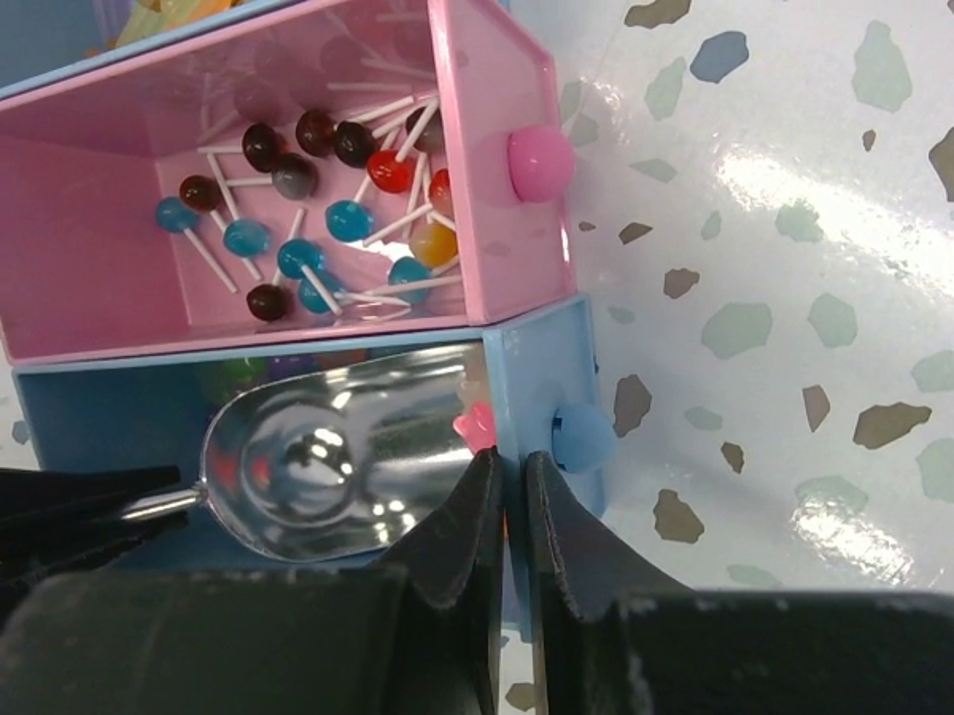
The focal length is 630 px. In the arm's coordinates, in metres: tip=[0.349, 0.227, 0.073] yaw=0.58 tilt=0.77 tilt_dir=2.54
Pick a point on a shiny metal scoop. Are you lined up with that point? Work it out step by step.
Shiny metal scoop: pixel (323, 464)
Where the gripper would land if lowered vertically: (582, 415)
Error right in the picture ≈ -0.074 m
Error up in the picture ≈ -0.014 m
Picture right, in the arm's axes = (cos(yaw), sin(yaw)) = (cos(0.58), sin(0.58)) = (0.836, 0.548)
Picture up, in the arm's axes = (-sin(yaw), cos(yaw)) = (-0.548, 0.836)
Move = error right × picture right + error up × picture up = -0.074 × (0.836, 0.548) + (-0.014) × (-0.548, 0.836) = (-0.054, -0.052) m
Goal = tip + move = (0.349, 0.227) + (-0.054, -0.052) = (0.295, 0.175) m
Length of the move = √((-0.054)² + (-0.052)²) = 0.075 m
Lined up (within 0.02 m)? 0.075 ≥ 0.02, so no
